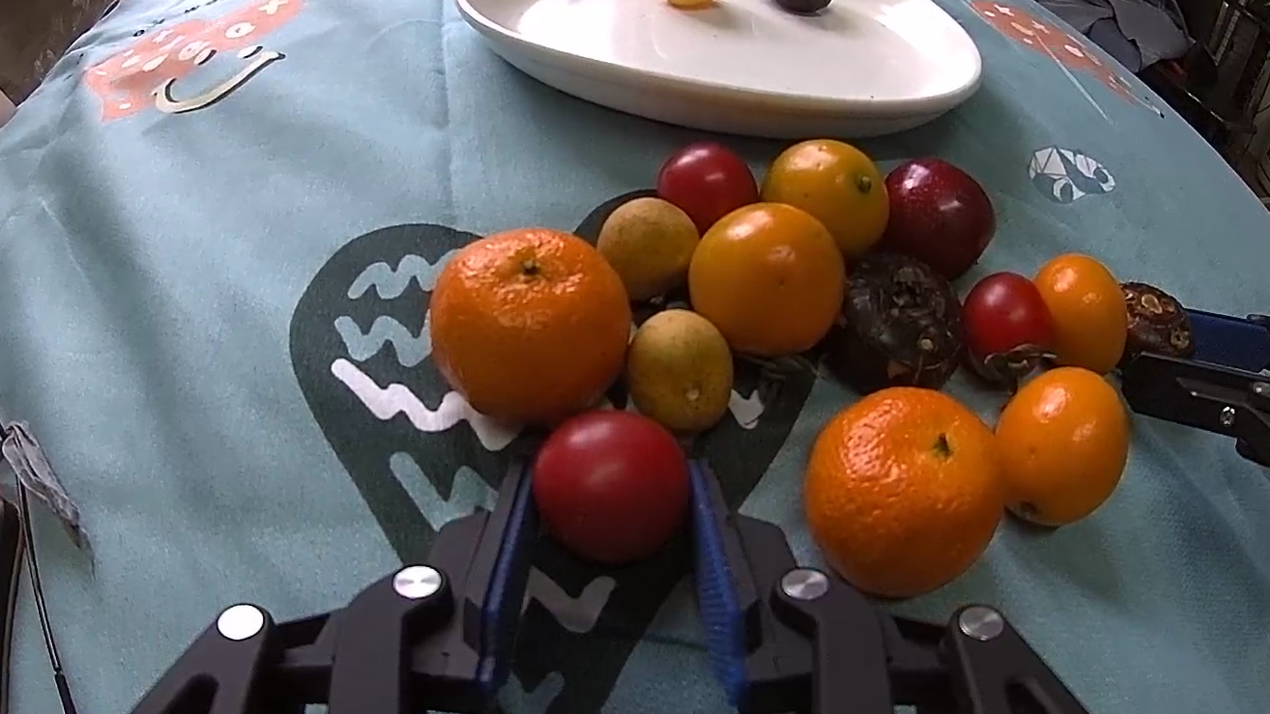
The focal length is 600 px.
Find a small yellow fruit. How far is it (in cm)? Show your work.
Position in the image: (680, 358)
Opposite edges: (679, 310), (679, 431)
Apparent size = 431 - 310 = 121 px
Actual size ≈ 2.7 cm
Distance from the camera = focal length * actual size / apparent size = 600 * 2.7 / 121 = 13.4 cm
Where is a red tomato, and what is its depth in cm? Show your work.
Position in the image: (610, 476)
Opposite edges: (533, 486), (687, 486)
Apparent size = 687 - 533 = 154 px
Actual size ≈ 2.9 cm
Distance from the camera = focal length * actual size / apparent size = 600 * 2.9 / 154 = 11.3 cm
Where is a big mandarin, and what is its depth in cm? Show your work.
Position in the image: (530, 311)
Opposite edges: (430, 326), (630, 326)
Apparent size = 630 - 430 = 200 px
Actual size ≈ 4.3 cm
Distance from the camera = focal length * actual size / apparent size = 600 * 4.3 / 200 = 12.9 cm
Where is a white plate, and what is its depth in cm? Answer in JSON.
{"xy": [567, 1], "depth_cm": 28.0}
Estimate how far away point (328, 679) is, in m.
0.063
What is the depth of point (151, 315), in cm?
14.8
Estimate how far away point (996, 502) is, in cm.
9.6
